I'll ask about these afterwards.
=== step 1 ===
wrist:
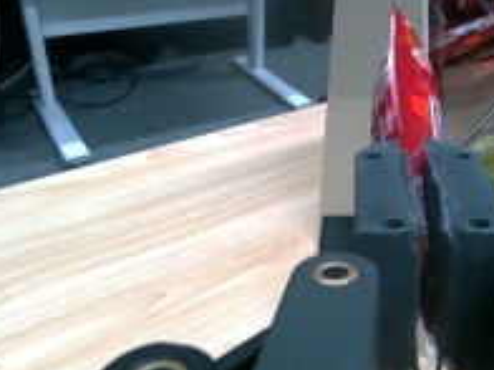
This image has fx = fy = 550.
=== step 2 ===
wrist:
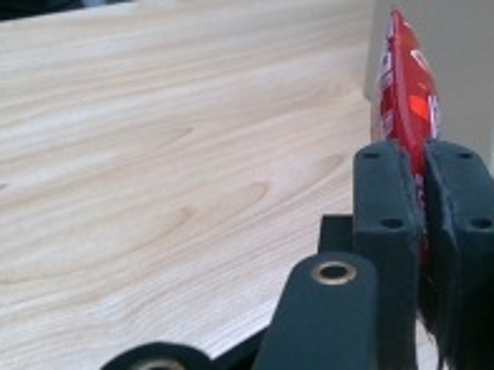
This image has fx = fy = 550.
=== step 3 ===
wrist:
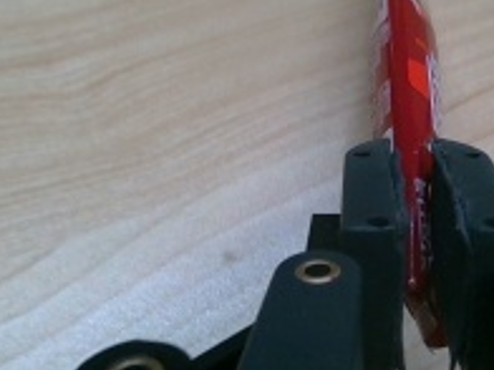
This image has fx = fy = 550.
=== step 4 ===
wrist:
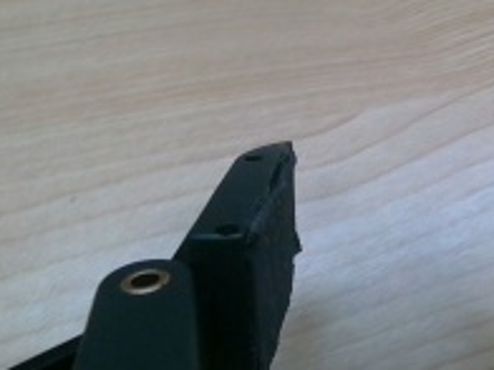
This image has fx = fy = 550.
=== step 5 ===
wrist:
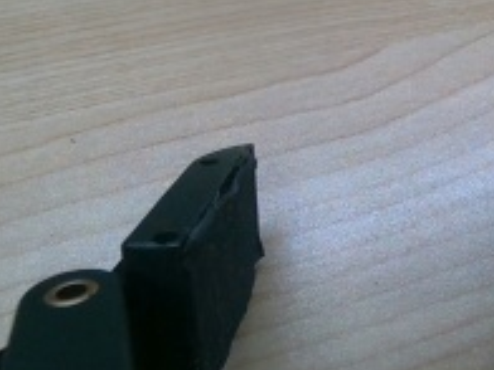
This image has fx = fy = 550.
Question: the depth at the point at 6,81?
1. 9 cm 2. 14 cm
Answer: 2

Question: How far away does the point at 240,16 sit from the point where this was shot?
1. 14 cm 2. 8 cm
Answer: 1

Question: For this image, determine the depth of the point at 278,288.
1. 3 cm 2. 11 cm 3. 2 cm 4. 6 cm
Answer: 2

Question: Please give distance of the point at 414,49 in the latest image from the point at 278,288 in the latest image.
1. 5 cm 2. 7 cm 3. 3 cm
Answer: 2

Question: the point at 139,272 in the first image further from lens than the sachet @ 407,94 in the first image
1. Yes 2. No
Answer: 1

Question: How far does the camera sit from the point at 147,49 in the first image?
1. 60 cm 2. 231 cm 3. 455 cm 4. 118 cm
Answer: 2

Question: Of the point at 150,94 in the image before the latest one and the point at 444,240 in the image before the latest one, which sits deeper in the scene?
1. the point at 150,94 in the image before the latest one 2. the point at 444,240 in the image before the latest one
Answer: 1

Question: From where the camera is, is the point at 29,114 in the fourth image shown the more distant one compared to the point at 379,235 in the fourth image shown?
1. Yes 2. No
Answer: 1

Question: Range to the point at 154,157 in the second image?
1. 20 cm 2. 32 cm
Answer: 2

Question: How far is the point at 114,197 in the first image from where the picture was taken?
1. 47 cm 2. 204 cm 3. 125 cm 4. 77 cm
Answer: 1

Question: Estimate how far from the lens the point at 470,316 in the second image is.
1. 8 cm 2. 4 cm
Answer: 1

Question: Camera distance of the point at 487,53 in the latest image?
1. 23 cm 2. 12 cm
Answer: 2

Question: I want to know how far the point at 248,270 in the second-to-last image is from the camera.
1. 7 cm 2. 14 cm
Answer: 1

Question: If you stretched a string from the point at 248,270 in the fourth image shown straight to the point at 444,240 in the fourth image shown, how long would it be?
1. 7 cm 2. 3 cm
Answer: 1

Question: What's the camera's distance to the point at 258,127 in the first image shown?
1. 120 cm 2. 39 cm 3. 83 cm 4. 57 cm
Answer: 4

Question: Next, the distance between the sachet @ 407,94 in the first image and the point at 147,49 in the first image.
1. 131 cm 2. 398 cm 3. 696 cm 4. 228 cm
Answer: 4

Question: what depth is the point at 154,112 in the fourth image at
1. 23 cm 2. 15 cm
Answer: 2

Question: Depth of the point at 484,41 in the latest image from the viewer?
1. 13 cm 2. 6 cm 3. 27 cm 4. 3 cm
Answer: 1

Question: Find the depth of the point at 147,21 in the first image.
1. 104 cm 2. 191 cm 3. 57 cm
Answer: 2

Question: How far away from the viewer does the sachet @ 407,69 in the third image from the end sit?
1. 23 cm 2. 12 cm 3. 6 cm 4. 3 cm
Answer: 2

